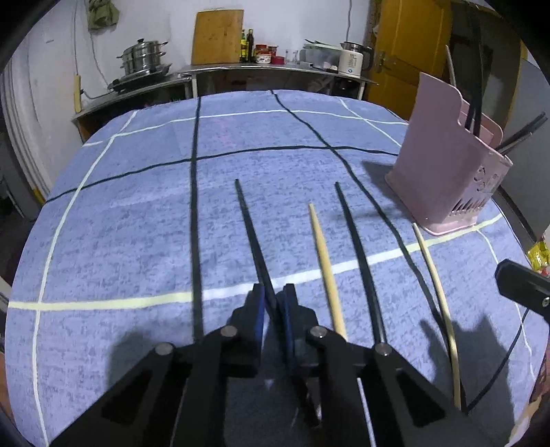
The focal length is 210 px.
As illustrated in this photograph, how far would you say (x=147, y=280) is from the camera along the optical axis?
122 millimetres

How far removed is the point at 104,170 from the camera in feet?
0.656

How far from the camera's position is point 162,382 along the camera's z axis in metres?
0.047

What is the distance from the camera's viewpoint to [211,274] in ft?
0.427

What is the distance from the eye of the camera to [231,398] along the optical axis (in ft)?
0.278

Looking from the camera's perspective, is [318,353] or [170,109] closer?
[318,353]

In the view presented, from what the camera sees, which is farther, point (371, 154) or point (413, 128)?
point (371, 154)

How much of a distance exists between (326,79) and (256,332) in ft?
5.207

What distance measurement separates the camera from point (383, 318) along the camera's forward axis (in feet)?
0.382

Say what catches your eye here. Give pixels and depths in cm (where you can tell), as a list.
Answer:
- blue cloth (138, 219): 15.3 cm
- steel pot (144, 56)
- wooden board (218, 35)
- wooden chopstick (324, 265): 13.8 cm
- white kettle (352, 62): 85.3 cm

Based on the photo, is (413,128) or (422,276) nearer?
(422,276)

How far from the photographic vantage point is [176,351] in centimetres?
6.5

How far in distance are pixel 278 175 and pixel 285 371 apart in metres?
0.167

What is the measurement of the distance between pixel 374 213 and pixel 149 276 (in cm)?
19.0

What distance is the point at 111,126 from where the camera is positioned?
308mm

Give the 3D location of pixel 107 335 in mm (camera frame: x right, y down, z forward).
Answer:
(-106, 64, 93)

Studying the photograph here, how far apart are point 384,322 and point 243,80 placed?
4.939ft

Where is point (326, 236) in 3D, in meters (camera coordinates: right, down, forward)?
(0.041, 0.001, 0.156)
